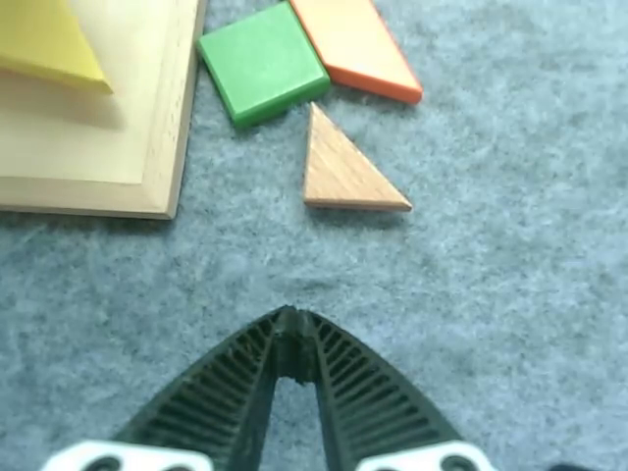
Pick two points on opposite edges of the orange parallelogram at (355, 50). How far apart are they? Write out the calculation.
Actual size ≈ 2.6 cm
Opposite edges: (326, 68), (388, 31)
Size in the image = sqrt((388 - 326)^2 + (68 - 31)^2) = 72 px
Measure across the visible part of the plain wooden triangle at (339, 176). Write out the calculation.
Actual size ≈ 2.4 cm
Opposite edges: (310, 205), (363, 154)
Size in the image = sqrt((363 - 310)^2 + (205 - 154)^2) = 74 px
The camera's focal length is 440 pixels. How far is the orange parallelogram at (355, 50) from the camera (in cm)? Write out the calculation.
Distance from the camera = focal length * actual size / size in the image = 440 * 2.6 / 72 = 15.9 cm
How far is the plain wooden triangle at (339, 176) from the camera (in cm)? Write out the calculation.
Distance from the camera = focal length * actual size / size in the image = 440 * 2.4 / 74 = 14.3 cm
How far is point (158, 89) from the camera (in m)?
0.152
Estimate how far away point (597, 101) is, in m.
0.158
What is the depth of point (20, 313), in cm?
14.5
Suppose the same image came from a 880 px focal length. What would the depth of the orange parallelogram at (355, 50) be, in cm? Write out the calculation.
Distance from the camera = focal length * actual size / size in the image = 880 * 2.6 / 72 = 31.8 cm
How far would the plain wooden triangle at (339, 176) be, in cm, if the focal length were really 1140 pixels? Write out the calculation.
Distance from the camera = focal length * actual size / size in the image = 1140 * 2.4 / 74 = 37.0 cm
